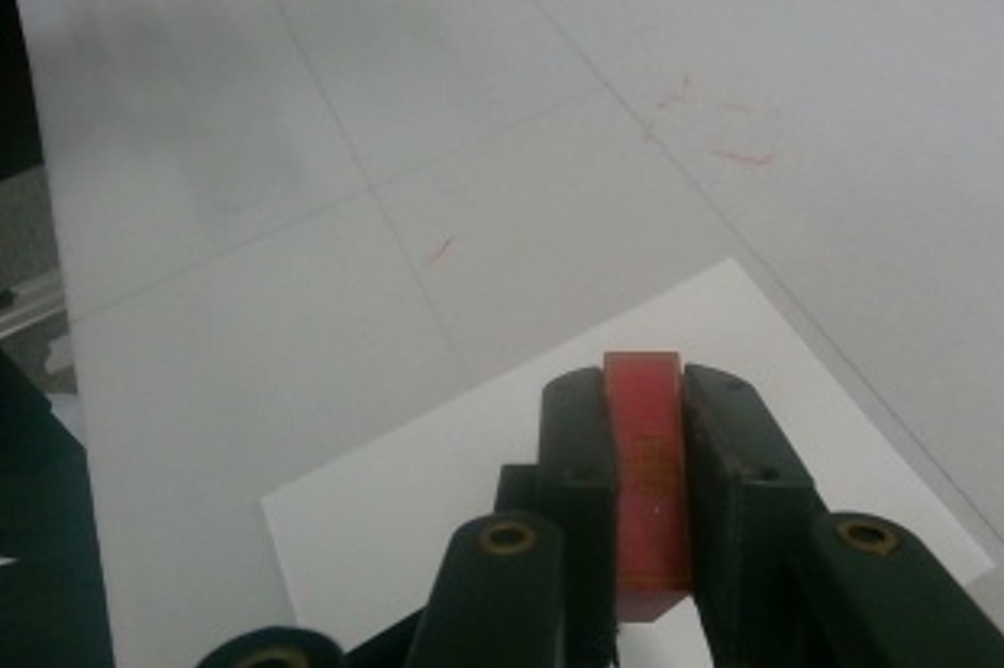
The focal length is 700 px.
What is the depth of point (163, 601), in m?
0.176
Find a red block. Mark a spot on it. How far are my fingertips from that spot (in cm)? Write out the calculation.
Where the fingertips would meet: at (635, 427), depth ≈ 11.2 cm
Red block: at (640, 372), depth ≈ 10.9 cm
Forward = object depth - fingertip depth = 10.9 - 11.2 = -0.3 cm
Right of the fingertips ≈ 0.1 cm
Down from the fingertips ≈ -0.9 cm
Straight-line distance = √(forward² + right² + down²) = √((-0.3)² + 0.1² + (-0.9)²) = 1.0 cm
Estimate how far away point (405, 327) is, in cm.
20.9
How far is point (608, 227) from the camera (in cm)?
21.9
